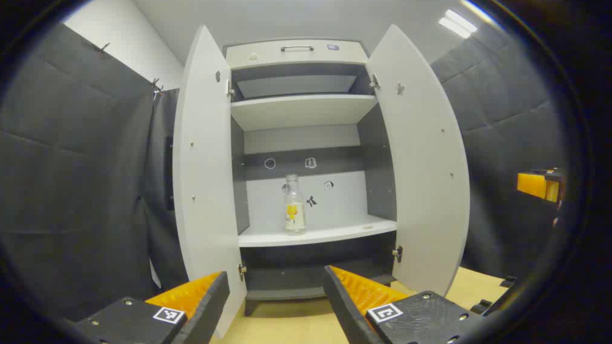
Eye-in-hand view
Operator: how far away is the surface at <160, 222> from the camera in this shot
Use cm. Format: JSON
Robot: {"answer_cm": 96.9}
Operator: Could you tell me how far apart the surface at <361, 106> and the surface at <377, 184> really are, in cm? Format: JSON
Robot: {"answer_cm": 33.9}
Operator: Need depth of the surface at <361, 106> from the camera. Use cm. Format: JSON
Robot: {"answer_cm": 65.9}
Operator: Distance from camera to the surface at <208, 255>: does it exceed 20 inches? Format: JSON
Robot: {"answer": false}
